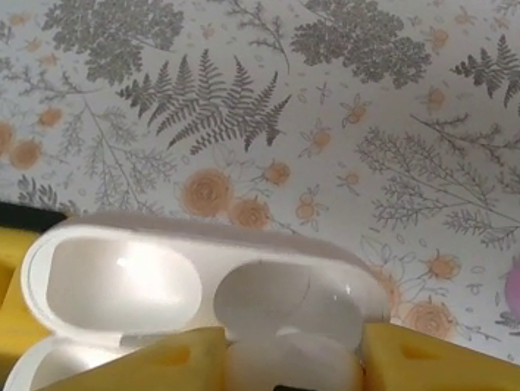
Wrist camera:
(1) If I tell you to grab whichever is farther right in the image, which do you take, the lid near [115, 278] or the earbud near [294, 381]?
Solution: the earbud
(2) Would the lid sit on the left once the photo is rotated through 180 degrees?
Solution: no
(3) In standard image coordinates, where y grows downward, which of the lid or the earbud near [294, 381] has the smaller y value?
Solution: the lid
